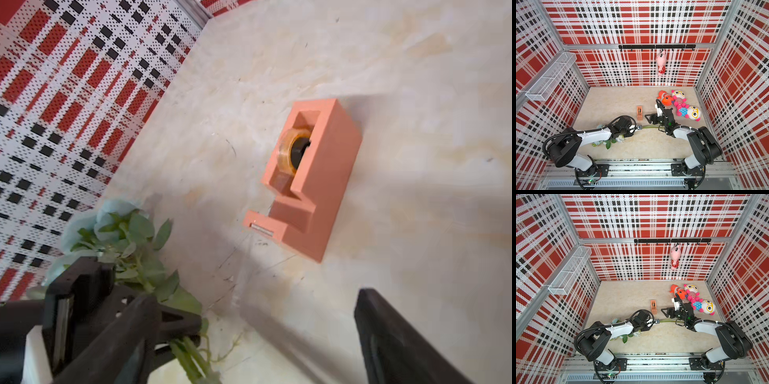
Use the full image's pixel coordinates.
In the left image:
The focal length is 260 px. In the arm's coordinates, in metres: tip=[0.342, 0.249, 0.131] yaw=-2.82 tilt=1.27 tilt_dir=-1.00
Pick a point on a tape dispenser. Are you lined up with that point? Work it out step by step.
Tape dispenser: pixel (314, 177)
Where the gripper would land if it went straight down: (372, 357)
Gap right in the image ≈ 0.003 m
Gap up in the image ≈ 0.100 m
Image right, in the arm's axes = (cos(yaw), sin(yaw)) = (cos(-2.82), sin(-2.82)) = (-0.949, -0.316)
Image up, in the arm's axes = (-sin(yaw), cos(yaw)) = (0.316, -0.949)
Move = gap right × image right + gap up × image up = 0.003 × (-0.949, -0.316) + 0.100 × (0.316, -0.949) = (0.029, -0.096) m
New position = tip + move = (0.342, 0.249) + (0.029, -0.096) = (0.371, 0.153) m
Length of the move = √(0.029² + (-0.096)²) = 0.100 m
Lined up (within 0.02 m)? 0.100 ≥ 0.02, so no
